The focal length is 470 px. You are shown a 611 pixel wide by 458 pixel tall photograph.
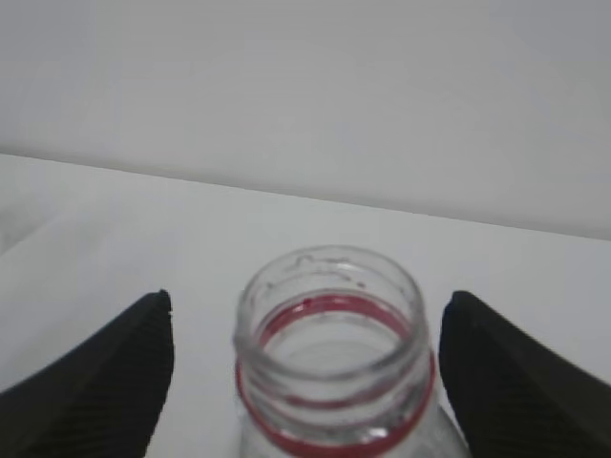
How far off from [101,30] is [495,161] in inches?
16.87

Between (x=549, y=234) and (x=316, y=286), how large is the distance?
21.7cm

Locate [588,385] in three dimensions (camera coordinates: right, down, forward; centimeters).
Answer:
(4.5, 2.8, 7.5)

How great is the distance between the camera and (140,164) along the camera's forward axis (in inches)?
23.98

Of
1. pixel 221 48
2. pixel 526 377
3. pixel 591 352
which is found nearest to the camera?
pixel 526 377

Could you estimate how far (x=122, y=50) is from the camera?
51.5cm

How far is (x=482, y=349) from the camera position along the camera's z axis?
0.094 meters

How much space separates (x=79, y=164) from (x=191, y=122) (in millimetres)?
226

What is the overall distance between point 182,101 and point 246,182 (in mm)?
115

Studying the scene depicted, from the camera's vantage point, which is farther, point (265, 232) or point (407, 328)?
point (265, 232)

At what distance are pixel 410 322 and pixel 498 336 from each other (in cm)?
26.6

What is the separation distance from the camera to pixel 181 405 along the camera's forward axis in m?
0.309

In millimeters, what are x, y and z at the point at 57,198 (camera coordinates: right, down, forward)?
(-305, -16, 575)

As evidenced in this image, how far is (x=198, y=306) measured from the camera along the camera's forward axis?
15.27 inches

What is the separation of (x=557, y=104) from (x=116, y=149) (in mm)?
503

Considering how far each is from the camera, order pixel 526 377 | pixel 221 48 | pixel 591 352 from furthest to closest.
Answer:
pixel 221 48
pixel 591 352
pixel 526 377

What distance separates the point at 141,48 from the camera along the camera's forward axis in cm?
50.3

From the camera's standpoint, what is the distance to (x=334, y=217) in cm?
48.5

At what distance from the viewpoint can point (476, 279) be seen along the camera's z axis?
1.263 ft

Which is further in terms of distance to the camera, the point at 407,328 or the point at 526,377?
the point at 407,328

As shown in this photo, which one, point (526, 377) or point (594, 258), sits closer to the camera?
point (526, 377)

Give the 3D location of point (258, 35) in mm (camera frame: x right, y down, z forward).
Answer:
(-47, -166, 443)

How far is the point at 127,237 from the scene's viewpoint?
48.9 cm
